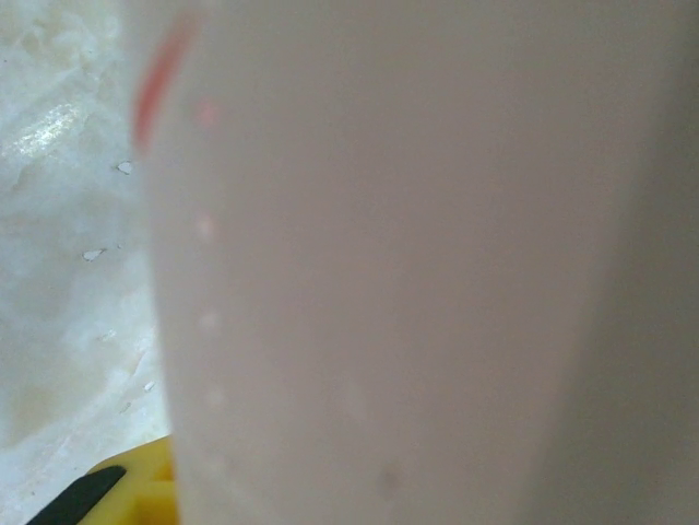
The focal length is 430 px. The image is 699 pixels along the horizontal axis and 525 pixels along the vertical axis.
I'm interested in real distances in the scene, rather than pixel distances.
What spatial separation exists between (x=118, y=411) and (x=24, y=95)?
0.537 ft

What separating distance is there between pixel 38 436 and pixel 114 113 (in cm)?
16.7

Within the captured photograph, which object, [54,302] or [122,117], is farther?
[122,117]

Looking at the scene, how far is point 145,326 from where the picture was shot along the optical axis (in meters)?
0.24

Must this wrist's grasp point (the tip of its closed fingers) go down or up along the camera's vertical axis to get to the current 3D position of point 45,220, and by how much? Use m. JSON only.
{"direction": "up", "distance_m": 0.056}

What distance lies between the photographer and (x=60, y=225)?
0.685ft

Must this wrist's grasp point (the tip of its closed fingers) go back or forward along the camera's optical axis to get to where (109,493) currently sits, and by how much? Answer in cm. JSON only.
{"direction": "back", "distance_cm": 3.6}

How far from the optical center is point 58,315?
0.683 feet

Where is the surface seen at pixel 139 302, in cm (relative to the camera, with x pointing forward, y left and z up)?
(24.2, 11.5, -2.0)

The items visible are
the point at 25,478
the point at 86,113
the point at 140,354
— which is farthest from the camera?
the point at 140,354

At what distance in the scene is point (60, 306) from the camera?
0.684 feet

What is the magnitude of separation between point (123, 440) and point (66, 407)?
38 millimetres

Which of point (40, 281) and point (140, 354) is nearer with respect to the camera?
point (40, 281)

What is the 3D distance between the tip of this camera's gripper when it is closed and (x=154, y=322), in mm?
189

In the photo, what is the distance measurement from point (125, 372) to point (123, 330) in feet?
0.07

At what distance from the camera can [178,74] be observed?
0.26m

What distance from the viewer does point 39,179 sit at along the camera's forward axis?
0.20m

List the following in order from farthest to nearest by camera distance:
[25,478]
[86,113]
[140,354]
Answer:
1. [140,354]
2. [86,113]
3. [25,478]

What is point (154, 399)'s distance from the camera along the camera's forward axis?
0.814 feet

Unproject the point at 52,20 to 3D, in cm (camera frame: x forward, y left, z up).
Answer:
(20.6, 14.0, 11.9)

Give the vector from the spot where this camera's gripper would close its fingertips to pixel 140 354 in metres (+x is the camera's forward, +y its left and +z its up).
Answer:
(0.147, 0.115, -0.016)

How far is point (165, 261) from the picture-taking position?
0.26 m

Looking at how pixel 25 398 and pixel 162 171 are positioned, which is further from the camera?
pixel 162 171

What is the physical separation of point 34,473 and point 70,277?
9.3 cm

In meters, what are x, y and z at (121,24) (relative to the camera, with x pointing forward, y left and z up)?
(0.233, 0.121, 0.132)

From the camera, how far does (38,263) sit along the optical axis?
20.1cm

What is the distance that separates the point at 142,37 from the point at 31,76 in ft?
0.23
